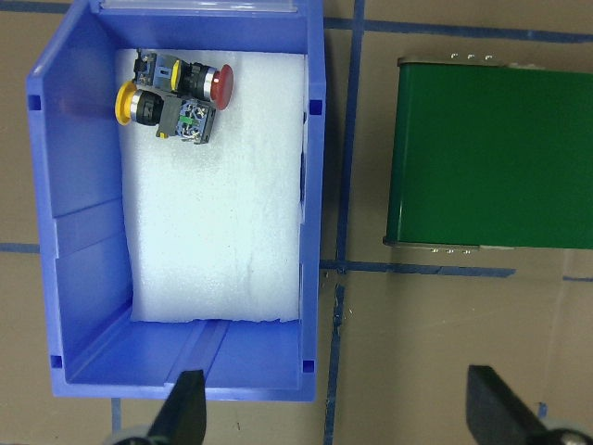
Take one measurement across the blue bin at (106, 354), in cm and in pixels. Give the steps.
Real size ≈ 20.3 cm
Opposite edges: (37, 200), (320, 200)
Size in pixels = 320 − 37 = 283 px
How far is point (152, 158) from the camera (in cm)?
39.8
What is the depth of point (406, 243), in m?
0.38
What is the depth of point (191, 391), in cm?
13.0
